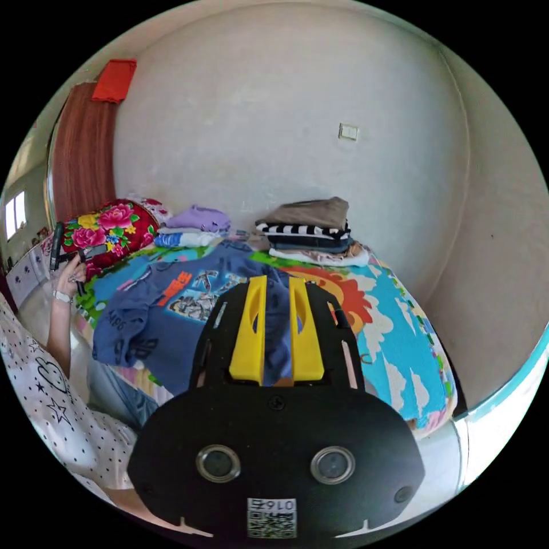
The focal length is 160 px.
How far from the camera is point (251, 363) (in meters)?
0.062

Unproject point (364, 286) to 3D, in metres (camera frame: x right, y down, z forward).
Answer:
(0.367, 0.031, 0.608)

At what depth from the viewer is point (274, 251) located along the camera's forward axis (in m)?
0.821

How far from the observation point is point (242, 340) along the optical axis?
72mm

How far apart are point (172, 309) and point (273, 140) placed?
1108mm

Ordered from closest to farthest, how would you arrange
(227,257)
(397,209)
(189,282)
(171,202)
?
(189,282)
(227,257)
(397,209)
(171,202)

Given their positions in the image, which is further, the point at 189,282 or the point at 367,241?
the point at 367,241

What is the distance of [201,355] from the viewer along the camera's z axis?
0.208 ft

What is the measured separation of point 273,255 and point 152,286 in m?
0.582

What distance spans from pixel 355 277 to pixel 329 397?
0.714 metres

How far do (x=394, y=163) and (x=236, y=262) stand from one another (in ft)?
4.002

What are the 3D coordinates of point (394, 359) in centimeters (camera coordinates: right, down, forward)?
(30.5, 20.9, 31.6)

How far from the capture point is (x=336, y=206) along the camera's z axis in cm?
81.4

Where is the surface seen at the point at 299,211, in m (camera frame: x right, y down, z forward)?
(0.129, -0.369, 0.840)

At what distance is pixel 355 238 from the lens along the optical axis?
3.604ft

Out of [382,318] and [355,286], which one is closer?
[382,318]

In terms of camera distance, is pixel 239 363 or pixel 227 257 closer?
pixel 239 363

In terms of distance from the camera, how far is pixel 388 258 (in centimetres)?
113.2

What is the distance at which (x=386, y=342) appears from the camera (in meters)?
0.367

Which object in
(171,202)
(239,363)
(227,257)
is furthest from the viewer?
(171,202)

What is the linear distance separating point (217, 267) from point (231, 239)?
0.473 m

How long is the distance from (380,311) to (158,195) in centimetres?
174.4

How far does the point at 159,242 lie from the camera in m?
0.884
